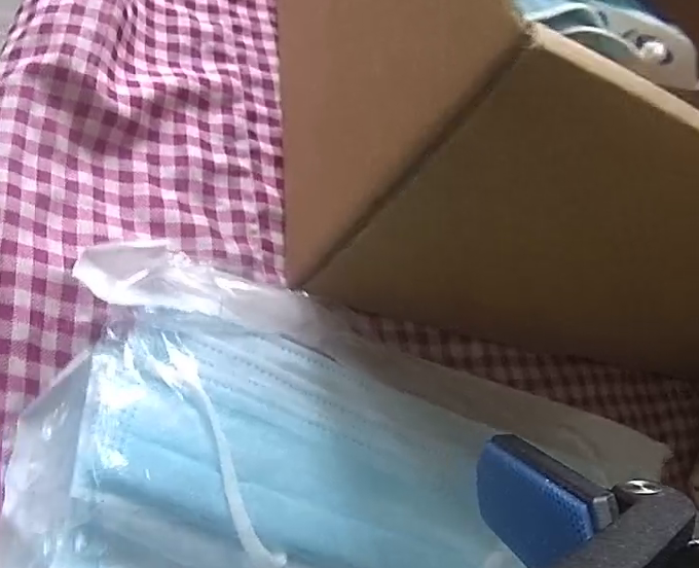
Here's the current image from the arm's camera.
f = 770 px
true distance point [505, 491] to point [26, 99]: 16.8 cm
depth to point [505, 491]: 13.3 cm
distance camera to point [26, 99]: 20.6 cm
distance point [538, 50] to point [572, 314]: 12.0 cm
